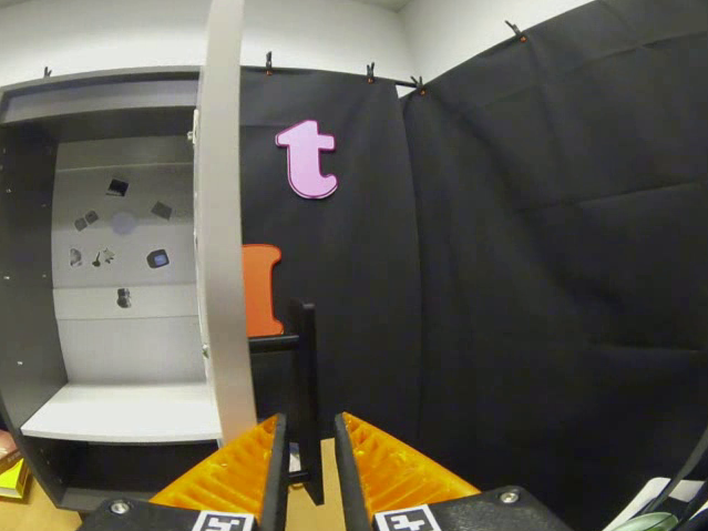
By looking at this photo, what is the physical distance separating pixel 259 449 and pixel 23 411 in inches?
21.96

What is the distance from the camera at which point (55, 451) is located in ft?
1.321

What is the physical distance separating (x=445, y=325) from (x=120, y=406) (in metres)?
0.905

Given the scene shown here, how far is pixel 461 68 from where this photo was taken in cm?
97.4

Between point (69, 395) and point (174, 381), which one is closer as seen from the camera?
point (69, 395)

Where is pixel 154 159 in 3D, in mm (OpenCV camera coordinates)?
(-425, -269, 671)

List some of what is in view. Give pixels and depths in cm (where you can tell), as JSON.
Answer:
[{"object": "door", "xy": [224, 186]}, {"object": "cabinet", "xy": [17, 297], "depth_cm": 39.3}]

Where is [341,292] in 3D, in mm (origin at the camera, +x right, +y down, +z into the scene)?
(-33, 84, 1005)

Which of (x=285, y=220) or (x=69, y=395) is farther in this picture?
(x=285, y=220)

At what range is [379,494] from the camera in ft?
0.259

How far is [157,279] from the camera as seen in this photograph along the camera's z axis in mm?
666

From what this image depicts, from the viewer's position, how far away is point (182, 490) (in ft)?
0.245

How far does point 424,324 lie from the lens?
110.2 centimetres

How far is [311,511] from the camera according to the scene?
0.499 m

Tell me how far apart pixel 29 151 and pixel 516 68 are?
3.821 feet

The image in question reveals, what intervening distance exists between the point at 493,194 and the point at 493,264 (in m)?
0.217

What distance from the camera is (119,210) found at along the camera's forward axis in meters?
0.635

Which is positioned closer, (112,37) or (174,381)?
(174,381)
